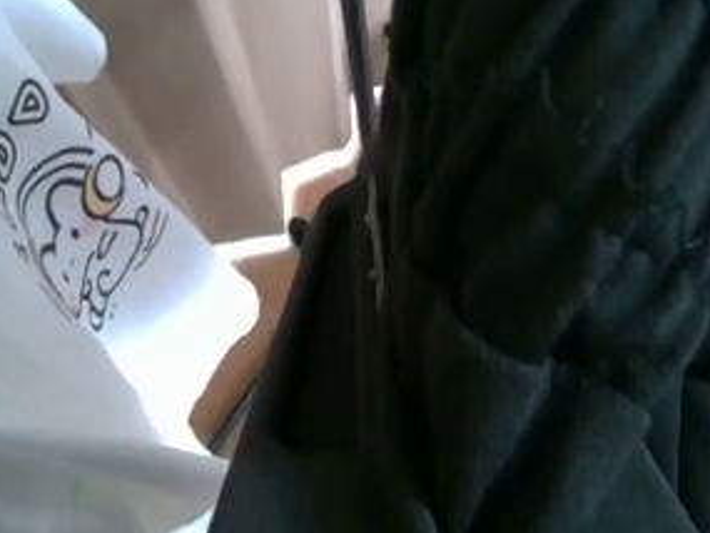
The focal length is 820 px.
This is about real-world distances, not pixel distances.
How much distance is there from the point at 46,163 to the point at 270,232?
826 millimetres

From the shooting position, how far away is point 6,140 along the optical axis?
1.725 ft

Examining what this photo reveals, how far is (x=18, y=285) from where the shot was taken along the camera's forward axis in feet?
1.480

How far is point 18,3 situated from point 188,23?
0.977 feet

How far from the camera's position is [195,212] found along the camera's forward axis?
128.6 centimetres

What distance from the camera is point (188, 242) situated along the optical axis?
32.30 inches

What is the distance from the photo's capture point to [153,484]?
0.440 meters

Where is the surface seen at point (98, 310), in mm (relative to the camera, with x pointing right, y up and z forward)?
(-220, -37, 697)

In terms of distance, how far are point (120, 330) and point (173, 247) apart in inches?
3.69

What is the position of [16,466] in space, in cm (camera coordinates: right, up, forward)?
(-13.7, -8.1, 32.9)

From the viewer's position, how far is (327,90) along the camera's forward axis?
4.294ft

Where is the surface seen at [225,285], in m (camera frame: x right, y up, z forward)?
(-0.149, -0.020, 0.940)

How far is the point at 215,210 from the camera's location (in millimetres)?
1297

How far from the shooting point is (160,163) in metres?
1.136

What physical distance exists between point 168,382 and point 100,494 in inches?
20.36

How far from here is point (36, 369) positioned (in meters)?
0.411
